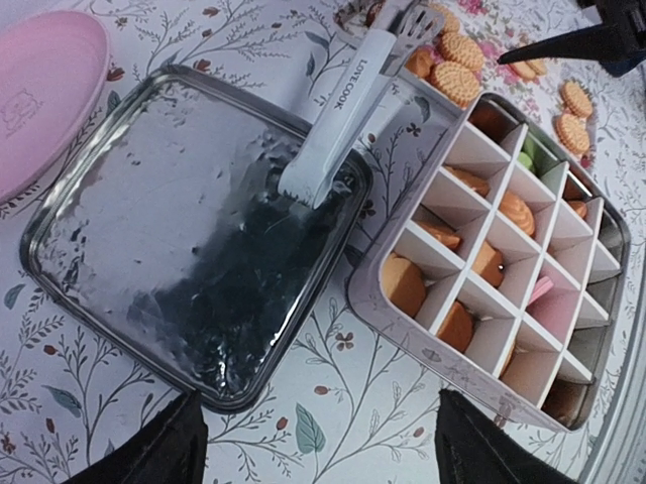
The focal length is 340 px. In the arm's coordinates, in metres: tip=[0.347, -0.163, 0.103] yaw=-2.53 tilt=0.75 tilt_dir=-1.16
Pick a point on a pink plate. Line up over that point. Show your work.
Pink plate: at (55, 55)
Spot straight below the gripper: (290, 375)
Error right in the picture: about -0.222 m
Error up in the picture: about 0.239 m
Picture right, in the arm's axes = (cos(yaw), sin(yaw)) = (cos(-2.53), sin(-2.53)) = (-0.819, -0.574)
Picture up, in the arm's axes = (-sin(yaw), cos(yaw)) = (0.574, -0.819)
Move = error right * picture right + error up * picture up = -0.222 * (-0.819, -0.574) + 0.239 * (0.574, -0.819) = (0.319, -0.068) m
Goal = tip + move = (0.347, -0.163) + (0.319, -0.068) = (0.666, -0.231) m
Distance to move = sqrt(0.319^2 + (-0.068)^2) = 0.326 m
Lined up before the move (within 0.02 m)? 0.326 >= 0.02, so no
